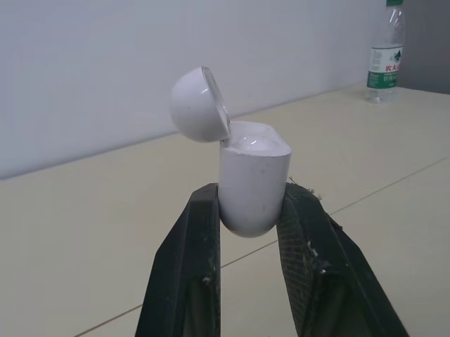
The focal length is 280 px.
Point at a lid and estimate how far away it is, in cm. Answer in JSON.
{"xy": [199, 115], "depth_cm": 7.2}
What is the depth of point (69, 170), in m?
0.51
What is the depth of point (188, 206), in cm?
7.6
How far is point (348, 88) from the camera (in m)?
0.80
